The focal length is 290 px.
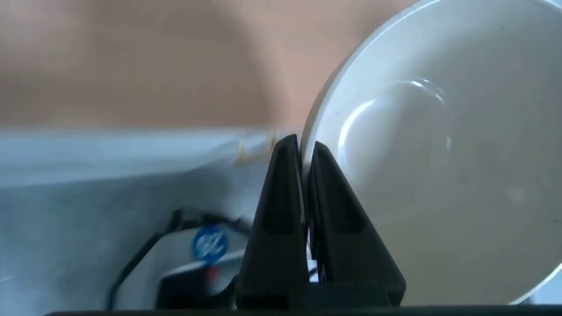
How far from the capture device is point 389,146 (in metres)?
0.192

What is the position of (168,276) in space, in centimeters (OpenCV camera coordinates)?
(-27.5, 28.1, 70.3)

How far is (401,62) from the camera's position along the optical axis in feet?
0.543

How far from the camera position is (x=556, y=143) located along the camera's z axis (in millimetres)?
163

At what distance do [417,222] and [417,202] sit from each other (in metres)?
0.014

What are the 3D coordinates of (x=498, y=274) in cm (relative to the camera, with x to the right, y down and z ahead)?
(13.4, 6.9, 17.5)

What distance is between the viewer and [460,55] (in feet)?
0.541

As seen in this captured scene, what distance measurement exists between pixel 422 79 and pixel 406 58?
2.5 centimetres

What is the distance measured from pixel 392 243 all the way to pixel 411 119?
82 mm

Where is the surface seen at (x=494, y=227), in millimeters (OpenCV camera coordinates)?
(140, 42, 185)

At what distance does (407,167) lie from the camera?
0.197m

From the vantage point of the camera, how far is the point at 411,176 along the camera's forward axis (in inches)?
7.81

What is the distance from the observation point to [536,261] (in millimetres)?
169

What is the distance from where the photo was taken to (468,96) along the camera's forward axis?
180mm

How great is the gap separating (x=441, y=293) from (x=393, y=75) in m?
0.134

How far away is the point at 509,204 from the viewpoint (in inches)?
7.20

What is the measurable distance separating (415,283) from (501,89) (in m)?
0.127

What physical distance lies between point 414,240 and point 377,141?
0.233ft
